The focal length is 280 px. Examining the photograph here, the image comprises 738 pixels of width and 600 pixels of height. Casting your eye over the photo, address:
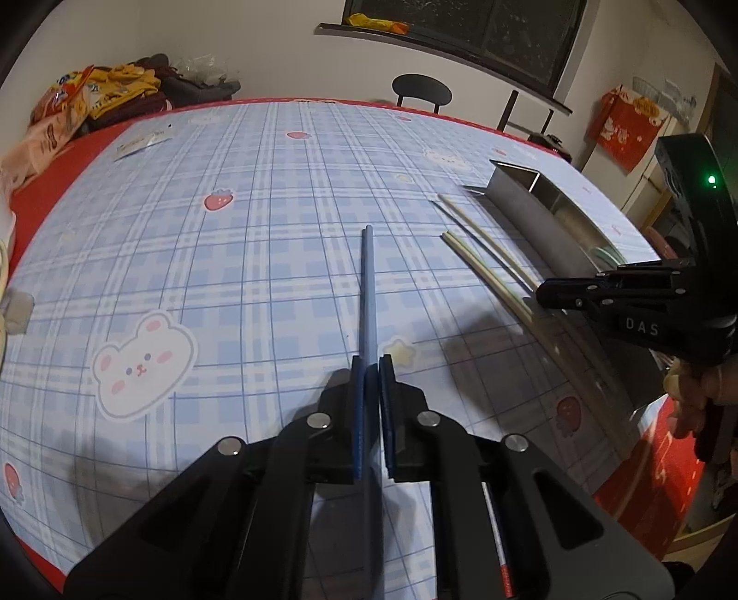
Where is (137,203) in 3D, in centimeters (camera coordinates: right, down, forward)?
(-20.2, -8.1, 17.6)

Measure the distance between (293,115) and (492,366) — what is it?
408 mm

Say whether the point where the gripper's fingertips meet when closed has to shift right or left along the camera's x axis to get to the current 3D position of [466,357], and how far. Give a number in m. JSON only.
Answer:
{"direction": "right", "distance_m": 0.054}

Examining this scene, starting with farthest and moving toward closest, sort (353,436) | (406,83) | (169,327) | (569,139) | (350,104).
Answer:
(569,139)
(406,83)
(350,104)
(169,327)
(353,436)

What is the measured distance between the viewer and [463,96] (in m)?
1.113

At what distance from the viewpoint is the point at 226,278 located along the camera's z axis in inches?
5.90

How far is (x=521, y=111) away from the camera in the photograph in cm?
120.8

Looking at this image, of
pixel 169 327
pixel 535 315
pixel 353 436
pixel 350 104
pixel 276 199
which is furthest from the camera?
pixel 350 104

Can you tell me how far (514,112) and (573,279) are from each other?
1.616 metres

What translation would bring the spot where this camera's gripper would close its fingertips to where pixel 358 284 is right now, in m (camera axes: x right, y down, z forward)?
(-0.006, -0.041, 0.035)

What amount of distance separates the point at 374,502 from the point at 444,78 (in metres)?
1.496

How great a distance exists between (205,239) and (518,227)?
0.273m

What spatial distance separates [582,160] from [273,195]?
2.327 m

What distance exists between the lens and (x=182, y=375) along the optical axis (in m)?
0.110

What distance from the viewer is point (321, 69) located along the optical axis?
0.889 m

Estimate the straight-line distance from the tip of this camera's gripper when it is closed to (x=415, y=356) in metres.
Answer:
0.027

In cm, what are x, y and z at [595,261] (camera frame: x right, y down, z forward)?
(23.4, -3.5, 22.3)

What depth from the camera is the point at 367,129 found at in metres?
0.351

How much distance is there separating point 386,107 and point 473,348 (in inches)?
19.72

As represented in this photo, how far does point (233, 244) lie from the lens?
0.547 ft

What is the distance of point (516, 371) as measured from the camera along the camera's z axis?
148 mm

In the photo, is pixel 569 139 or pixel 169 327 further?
pixel 569 139

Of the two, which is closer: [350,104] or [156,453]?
[156,453]

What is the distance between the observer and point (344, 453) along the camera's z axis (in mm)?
64

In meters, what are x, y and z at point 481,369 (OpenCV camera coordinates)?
(0.062, 0.040, 0.145)

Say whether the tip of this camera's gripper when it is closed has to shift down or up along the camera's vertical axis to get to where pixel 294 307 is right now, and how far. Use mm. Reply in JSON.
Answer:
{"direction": "up", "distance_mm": 29}
